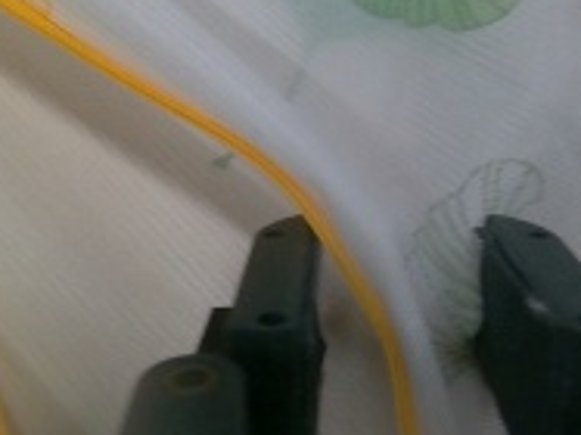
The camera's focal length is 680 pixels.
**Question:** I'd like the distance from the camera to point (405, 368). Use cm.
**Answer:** 9.1

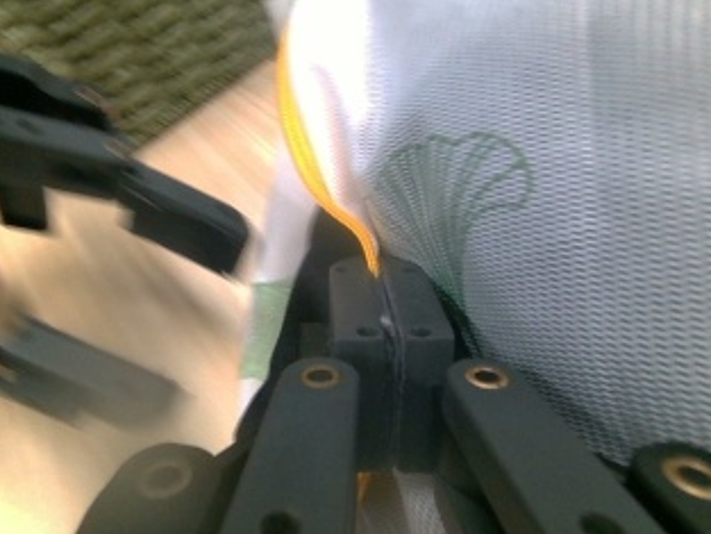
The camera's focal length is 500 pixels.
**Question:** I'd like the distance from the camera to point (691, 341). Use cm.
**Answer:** 6.3

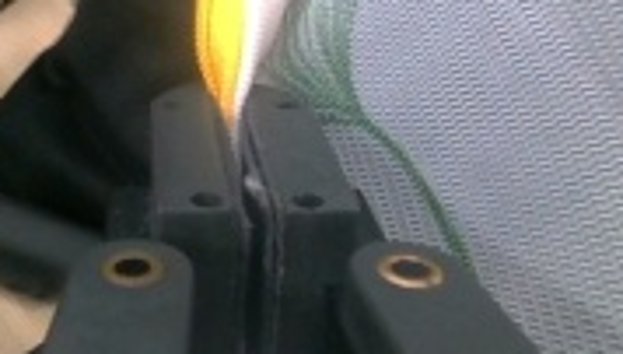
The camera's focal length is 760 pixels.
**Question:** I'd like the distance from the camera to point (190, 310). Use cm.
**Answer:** 6.6

